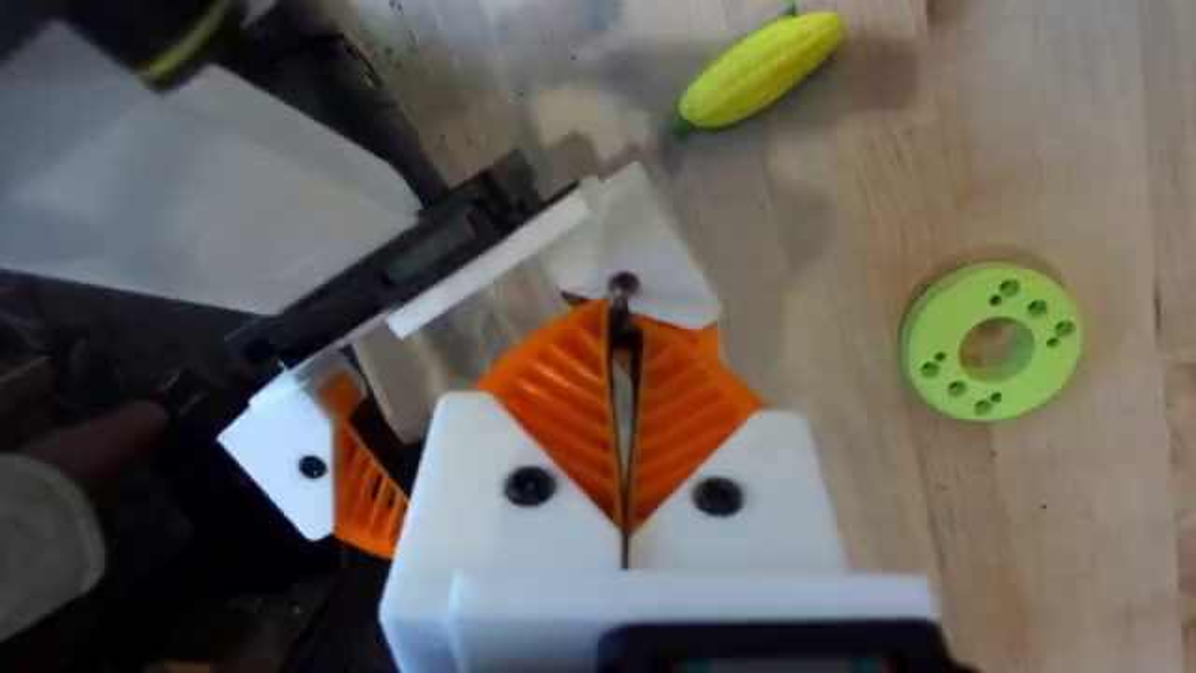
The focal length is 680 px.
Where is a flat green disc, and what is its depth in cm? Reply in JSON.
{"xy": [989, 341], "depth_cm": 38.0}
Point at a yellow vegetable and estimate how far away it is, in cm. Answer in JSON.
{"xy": [759, 68], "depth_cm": 32.0}
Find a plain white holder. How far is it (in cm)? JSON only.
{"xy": [643, 223], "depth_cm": 20.6}
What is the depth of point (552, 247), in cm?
20.9
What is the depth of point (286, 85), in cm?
18.7
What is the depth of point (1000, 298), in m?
0.357
